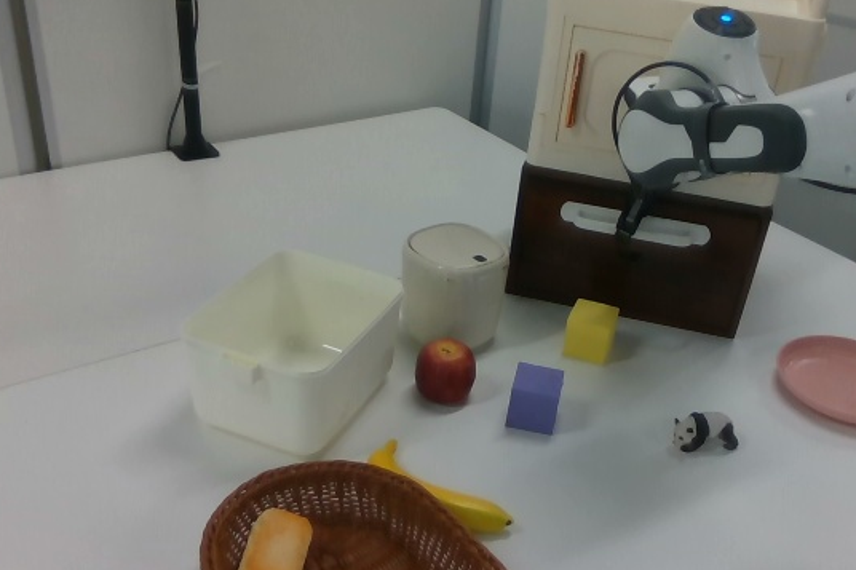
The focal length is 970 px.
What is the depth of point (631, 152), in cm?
101.8
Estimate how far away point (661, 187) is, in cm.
120.6
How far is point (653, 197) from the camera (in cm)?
124.1
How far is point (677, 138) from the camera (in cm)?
96.1
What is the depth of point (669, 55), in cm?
107.5
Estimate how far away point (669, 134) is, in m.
0.970
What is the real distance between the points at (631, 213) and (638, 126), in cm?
23.4
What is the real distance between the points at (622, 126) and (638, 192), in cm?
20.2
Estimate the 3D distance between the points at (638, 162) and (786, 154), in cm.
19.3
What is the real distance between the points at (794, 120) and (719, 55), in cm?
21.4
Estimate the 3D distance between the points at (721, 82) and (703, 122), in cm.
13.9
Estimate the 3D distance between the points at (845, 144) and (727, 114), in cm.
12.1
